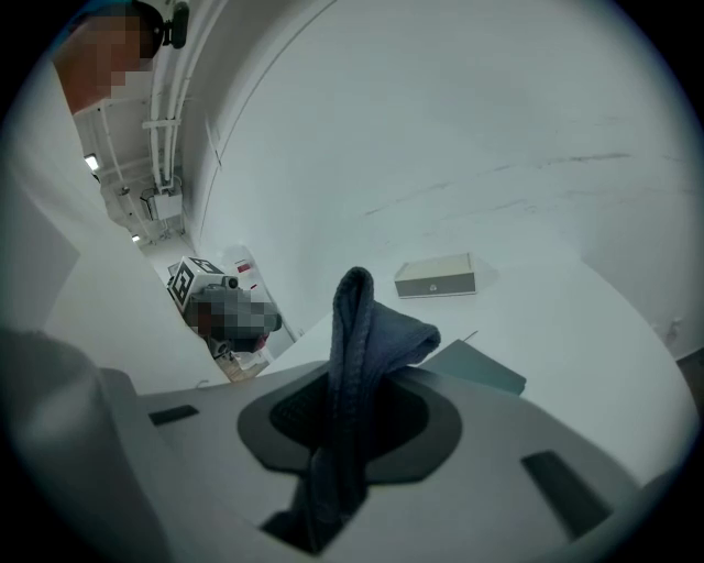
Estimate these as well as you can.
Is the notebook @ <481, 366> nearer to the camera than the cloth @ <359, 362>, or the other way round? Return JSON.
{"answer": "cloth"}
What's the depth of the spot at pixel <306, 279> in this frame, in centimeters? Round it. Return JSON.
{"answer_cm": 101}
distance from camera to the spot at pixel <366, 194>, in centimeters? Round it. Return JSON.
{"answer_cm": 58}
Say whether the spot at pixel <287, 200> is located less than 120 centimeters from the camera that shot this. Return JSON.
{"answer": true}
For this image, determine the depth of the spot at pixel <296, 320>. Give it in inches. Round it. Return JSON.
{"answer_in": 53}
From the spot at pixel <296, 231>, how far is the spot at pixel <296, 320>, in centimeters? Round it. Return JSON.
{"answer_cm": 79}
